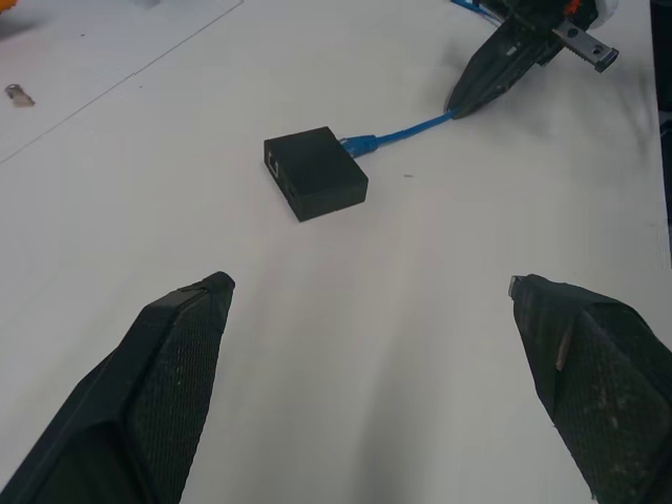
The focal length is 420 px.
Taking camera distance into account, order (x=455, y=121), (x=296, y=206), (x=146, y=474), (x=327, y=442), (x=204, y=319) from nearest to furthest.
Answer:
(x=146, y=474)
(x=204, y=319)
(x=327, y=442)
(x=296, y=206)
(x=455, y=121)

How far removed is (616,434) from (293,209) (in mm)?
186

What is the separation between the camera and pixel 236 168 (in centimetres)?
24.1

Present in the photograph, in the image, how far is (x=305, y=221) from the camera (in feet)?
0.743

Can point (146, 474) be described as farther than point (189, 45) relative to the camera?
No

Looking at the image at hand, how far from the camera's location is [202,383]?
8.1 centimetres

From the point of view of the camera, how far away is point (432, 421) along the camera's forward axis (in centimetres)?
16.6

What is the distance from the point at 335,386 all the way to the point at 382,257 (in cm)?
7.2

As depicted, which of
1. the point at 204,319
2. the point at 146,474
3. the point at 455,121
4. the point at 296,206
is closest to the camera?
the point at 146,474

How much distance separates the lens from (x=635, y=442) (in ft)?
0.199

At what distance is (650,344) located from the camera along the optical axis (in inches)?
2.53

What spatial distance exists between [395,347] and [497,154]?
0.160 metres

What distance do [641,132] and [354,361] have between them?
294 millimetres

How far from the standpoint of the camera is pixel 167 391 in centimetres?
6.7

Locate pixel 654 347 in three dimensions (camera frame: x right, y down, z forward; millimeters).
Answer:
(50, 15, 64)

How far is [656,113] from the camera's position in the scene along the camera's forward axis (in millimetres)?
331

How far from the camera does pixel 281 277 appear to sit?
20.0cm

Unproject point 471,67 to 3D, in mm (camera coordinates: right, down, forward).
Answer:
(96, -131, 290)

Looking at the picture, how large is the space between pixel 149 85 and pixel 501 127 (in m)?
0.249

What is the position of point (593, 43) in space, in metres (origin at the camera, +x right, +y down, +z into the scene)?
(0.164, -0.134, 0.260)

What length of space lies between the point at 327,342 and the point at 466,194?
12.9 centimetres

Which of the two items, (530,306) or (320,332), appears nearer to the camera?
(530,306)

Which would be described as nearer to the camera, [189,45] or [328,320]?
[328,320]
